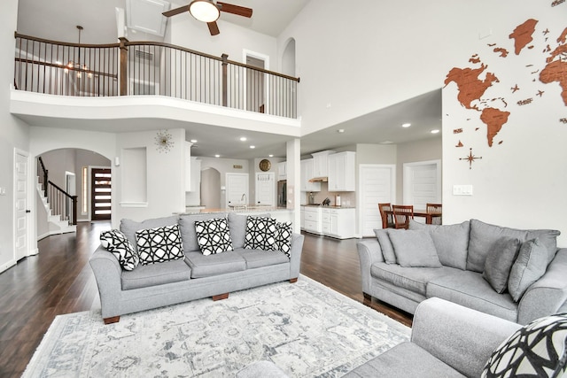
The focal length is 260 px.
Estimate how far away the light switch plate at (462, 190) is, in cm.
310.0
